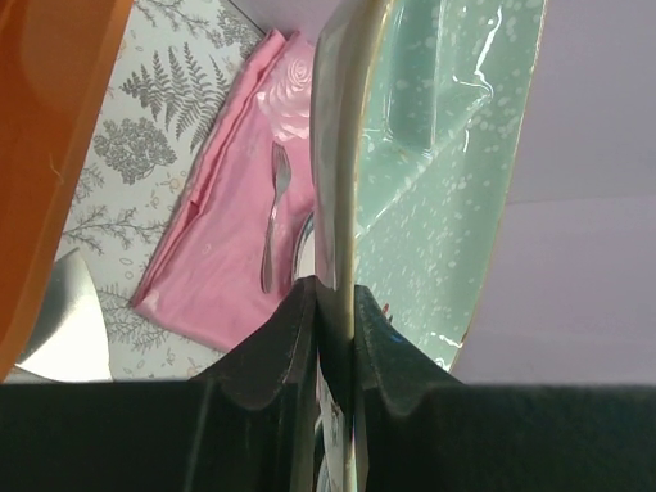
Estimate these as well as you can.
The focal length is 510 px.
**Question:** Estimate the distance between the camera and point (655, 346). (Unit: centimetres) Just the number.
**Answer:** 74.7

**Question:** Estimate the distance between the camera and point (552, 234). (Unit: centimetres) Just the number.
**Answer:** 88.6

**Question:** Estimate the distance between the camera and point (157, 306). (Unit: centimetres) Just the number.
**Answer:** 41.1

**Question:** Estimate the distance between the camera and point (167, 176). (Unit: centimetres) Just the number.
**Answer:** 43.8

**Question:** Estimate the distance between the camera and point (606, 103). (Unit: centimetres) Just the number.
**Answer:** 61.0

**Question:** Estimate the distance between the camera and point (637, 67). (Unit: centimetres) Just the number.
**Answer:** 53.8

**Question:** What's the camera depth reading for point (100, 307), in centimetres? Just the number.
**Answer:** 38.5

